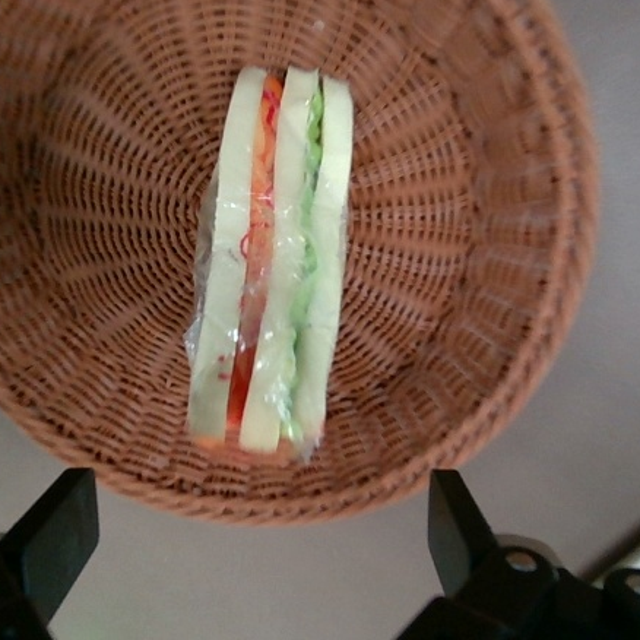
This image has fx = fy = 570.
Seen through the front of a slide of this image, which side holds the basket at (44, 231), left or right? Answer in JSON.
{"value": "left"}
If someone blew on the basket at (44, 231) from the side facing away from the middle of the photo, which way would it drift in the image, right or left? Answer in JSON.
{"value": "right"}
